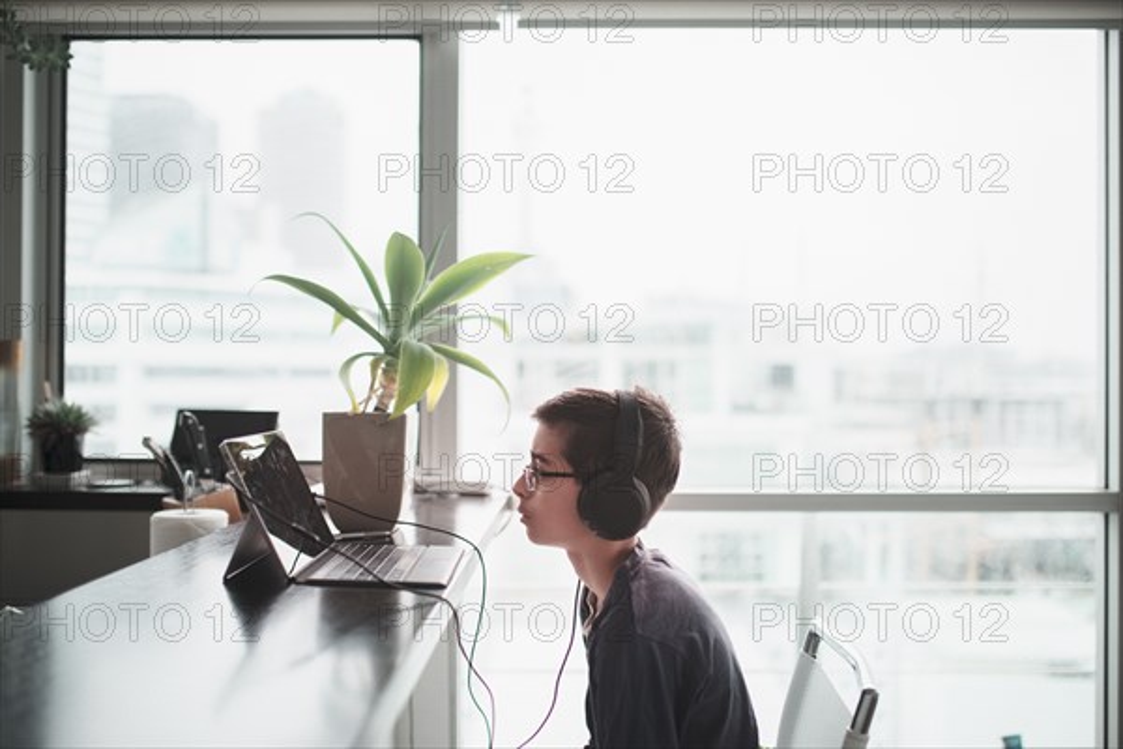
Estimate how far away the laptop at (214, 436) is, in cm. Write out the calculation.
Opposite edges: (173, 425), (277, 428)
Real size ≈ 27.5 cm
Apparent size = √((277 - 173)² + (428 - 425)²) = 104 px
Focal length ≈ 980 px
Depth = focal length × real size / apparent size = 980 × 27.5 / 104 = 259.1 cm
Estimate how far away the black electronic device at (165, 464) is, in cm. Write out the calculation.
Opposite edges: (146, 436), (184, 502)
Real size ≈ 17.6 cm
Apparent size = √((184 - 146)² + (502 - 436)²) = 76 px
Depth = focal length × real size / apparent size = 980 × 17.6 / 76 = 226.9 cm
